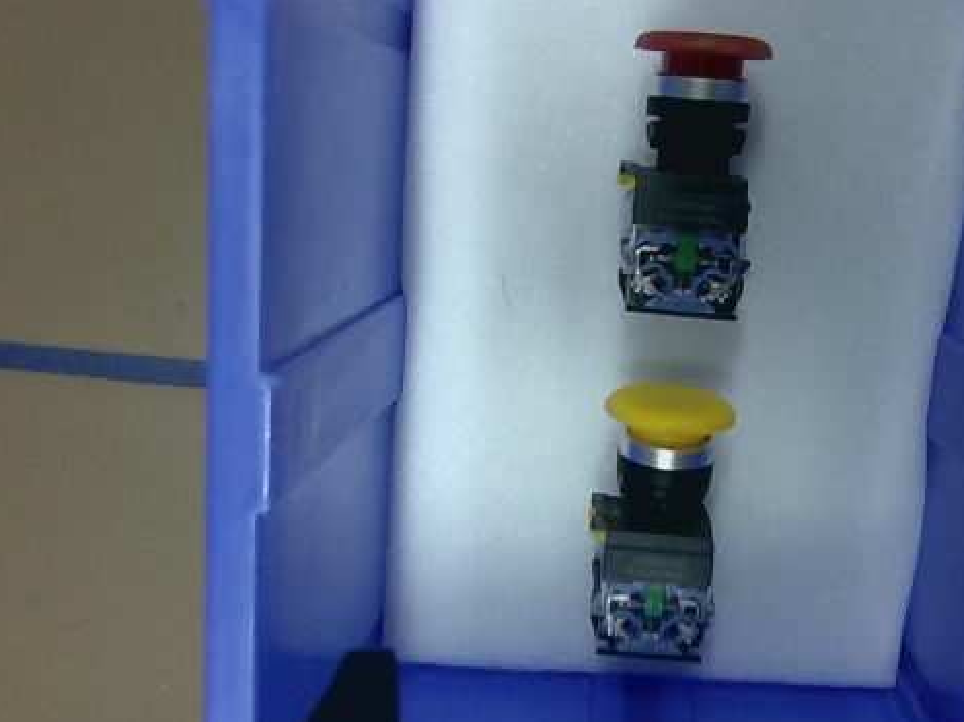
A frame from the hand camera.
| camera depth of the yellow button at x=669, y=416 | 28.0 centimetres |
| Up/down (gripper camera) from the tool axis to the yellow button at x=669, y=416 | up |
